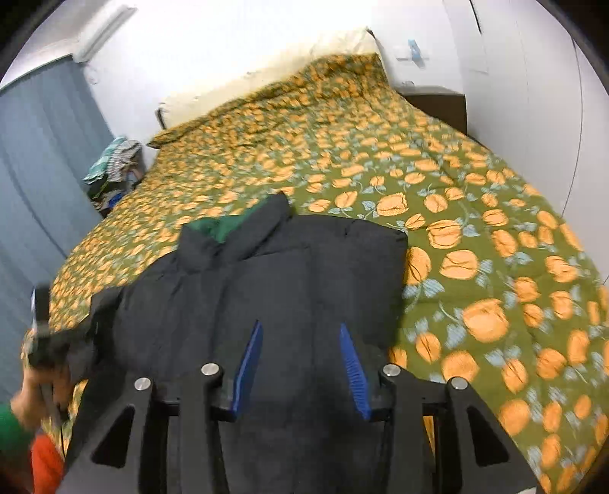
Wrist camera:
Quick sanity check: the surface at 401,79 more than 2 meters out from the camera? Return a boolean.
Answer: false
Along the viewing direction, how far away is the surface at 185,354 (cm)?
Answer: It's about 23.6 centimeters away.
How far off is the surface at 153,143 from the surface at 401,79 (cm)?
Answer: It comes to 186.9 centimeters.
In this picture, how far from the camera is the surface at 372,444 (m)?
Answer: The camera is 0.122 meters from the surface at 372,444.
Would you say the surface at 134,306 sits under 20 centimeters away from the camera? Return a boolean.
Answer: false
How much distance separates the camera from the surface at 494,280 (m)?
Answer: 0.183 meters or so.
